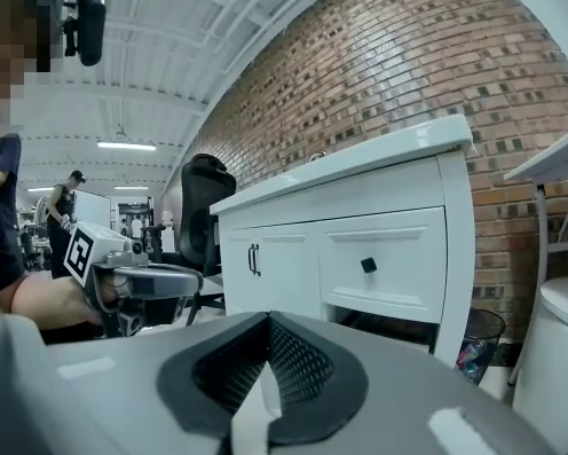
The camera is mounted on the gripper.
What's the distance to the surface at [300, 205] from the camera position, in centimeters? 49.9 centimeters
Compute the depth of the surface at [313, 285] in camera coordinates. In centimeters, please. 48.5 centimeters
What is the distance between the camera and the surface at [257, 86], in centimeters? 132.7 centimeters
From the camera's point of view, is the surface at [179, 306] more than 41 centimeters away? No
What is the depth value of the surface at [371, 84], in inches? 26.4 inches
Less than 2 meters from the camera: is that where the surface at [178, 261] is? Yes
